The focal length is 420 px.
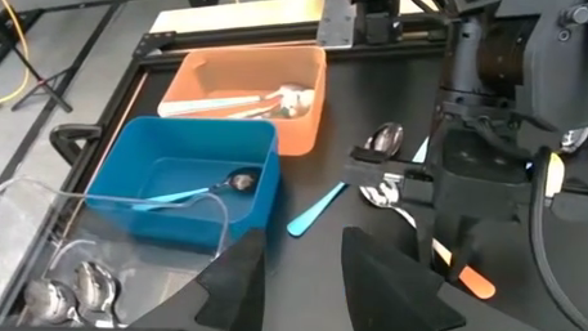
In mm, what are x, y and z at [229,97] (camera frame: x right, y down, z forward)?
(-88, -92, 558)

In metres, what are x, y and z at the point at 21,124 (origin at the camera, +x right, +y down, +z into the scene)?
(-1.381, -0.209, 1.997)

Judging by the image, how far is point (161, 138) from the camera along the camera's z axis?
19.55 inches

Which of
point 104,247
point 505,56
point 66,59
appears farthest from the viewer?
point 66,59

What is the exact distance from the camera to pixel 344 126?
503 millimetres

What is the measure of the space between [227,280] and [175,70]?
1.989 ft

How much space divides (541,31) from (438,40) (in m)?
0.338

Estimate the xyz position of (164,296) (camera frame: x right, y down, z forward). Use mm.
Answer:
(-129, 130, 401)

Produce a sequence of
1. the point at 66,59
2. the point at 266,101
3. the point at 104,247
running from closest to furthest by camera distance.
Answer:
the point at 104,247, the point at 266,101, the point at 66,59

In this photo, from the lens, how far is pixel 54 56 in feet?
7.718

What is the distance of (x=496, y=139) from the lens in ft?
0.936

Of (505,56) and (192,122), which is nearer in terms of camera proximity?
(505,56)

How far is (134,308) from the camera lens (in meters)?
0.397

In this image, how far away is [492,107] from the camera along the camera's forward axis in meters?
0.295

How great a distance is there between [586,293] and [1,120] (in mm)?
2466

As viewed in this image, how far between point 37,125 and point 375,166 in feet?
6.950

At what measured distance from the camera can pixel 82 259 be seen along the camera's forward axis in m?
0.442

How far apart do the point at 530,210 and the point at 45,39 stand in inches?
115.58

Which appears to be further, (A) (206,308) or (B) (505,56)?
(B) (505,56)

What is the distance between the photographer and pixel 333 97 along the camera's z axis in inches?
21.16

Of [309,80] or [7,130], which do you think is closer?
[309,80]

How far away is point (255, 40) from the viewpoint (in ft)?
2.102

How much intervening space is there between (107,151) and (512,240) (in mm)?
478
